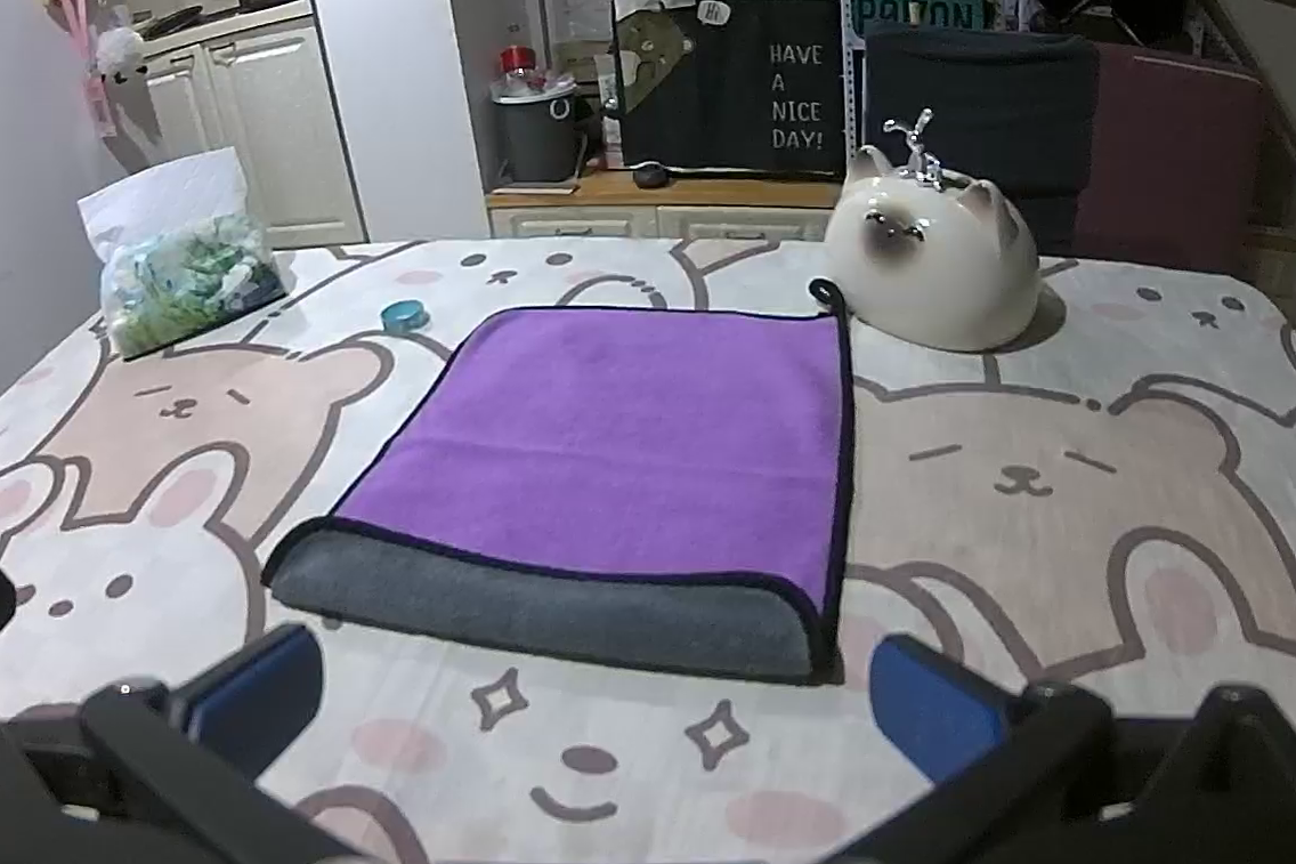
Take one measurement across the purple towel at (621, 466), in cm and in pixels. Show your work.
Actual span ≈ 29.3 cm
Edges: (386, 446), (849, 487)
Span in pixels = √((849 - 386)² + (487 - 446)²) = 465 px
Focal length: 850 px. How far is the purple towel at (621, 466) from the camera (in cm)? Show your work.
Distance = focal length · actual span / span in pixels = 850 · 29.3 / 465 = 53.6 cm
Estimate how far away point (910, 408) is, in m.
0.527
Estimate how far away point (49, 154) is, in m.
1.022
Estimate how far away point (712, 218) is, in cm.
224.1
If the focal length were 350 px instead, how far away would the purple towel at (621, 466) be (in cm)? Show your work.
Distance = focal length · actual span / span in pixels = 350 · 29.3 / 465 = 22.1 cm
